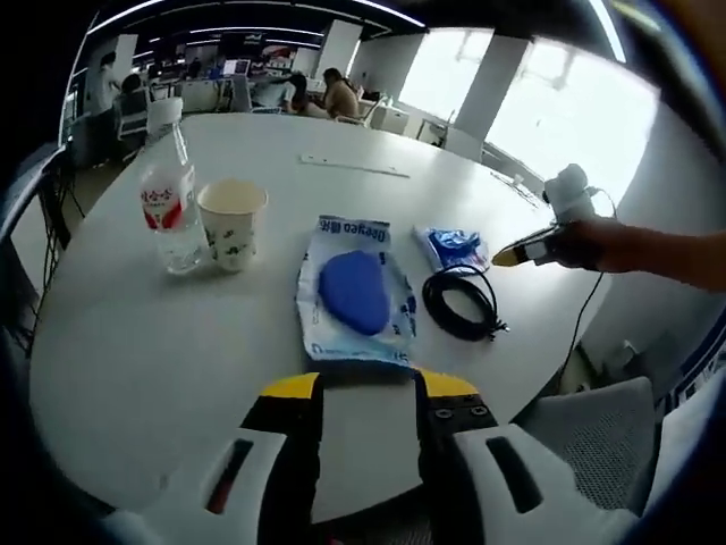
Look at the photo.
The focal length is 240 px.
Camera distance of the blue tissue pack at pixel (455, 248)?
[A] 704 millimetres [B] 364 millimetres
B

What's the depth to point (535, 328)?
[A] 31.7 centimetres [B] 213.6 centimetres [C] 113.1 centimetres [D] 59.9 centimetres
A

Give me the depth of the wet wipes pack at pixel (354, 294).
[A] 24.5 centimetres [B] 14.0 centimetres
A

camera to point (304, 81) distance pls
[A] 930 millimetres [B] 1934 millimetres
B

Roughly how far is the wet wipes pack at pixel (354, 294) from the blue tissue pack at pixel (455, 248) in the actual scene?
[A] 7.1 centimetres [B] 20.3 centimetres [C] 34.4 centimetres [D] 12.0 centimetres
B

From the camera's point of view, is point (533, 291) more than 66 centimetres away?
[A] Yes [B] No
B

